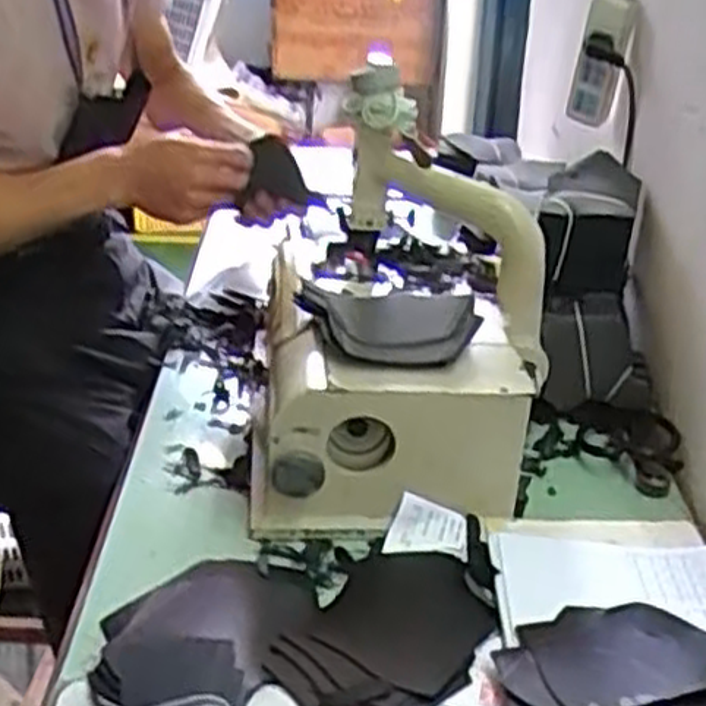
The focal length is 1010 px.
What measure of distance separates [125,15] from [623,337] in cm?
60.6

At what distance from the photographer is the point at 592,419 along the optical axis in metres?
1.049

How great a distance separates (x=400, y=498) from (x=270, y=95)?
210.3 cm

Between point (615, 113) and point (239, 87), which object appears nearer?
point (615, 113)

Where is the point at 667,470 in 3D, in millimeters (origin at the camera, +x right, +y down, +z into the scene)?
(303, 114, 968)

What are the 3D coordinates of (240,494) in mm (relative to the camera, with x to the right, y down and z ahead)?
(-99, 126, 913)

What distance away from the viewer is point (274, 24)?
254.8 centimetres

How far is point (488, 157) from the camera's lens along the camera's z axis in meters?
1.410

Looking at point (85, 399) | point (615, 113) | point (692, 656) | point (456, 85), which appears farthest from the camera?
point (456, 85)

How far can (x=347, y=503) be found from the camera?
2.897 ft

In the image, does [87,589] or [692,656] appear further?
[87,589]

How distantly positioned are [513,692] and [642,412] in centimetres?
40.8

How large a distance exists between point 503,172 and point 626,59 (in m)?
0.349

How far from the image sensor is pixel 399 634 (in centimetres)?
77.8

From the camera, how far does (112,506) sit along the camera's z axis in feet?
2.950

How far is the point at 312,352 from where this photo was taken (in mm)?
874

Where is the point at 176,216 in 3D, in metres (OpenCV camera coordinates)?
(-0.163, -0.127, 0.943)

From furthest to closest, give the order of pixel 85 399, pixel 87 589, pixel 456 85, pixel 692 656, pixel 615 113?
1. pixel 456 85
2. pixel 615 113
3. pixel 85 399
4. pixel 87 589
5. pixel 692 656

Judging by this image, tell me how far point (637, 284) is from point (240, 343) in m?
0.446

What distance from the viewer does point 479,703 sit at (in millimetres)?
720

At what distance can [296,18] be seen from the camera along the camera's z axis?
2524 millimetres

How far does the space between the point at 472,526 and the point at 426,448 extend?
0.089 meters

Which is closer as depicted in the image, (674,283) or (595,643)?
(595,643)
